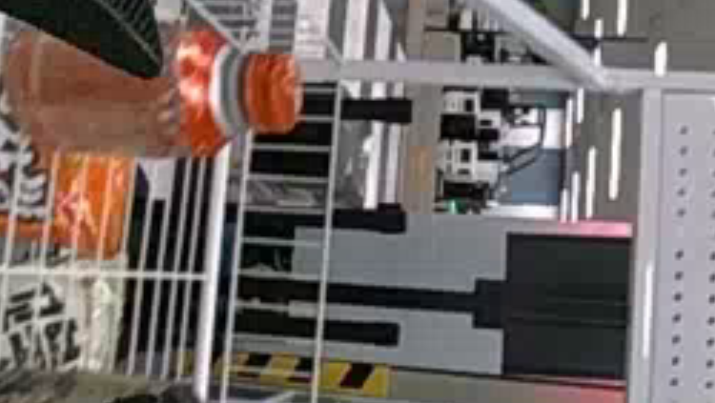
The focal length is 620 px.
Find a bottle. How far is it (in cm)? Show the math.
Pixel: (224, 92)
Edge pixels: (7, 92), (301, 92)
Apparent size = 301 − 7 = 294 px
Real size ≈ 13.7 cm
Depth = focal length × real size / apparent size = 620 × 13.7 / 294 = 28.9 cm
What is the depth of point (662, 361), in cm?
46.1
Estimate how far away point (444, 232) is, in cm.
212.8
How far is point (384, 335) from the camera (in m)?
1.65
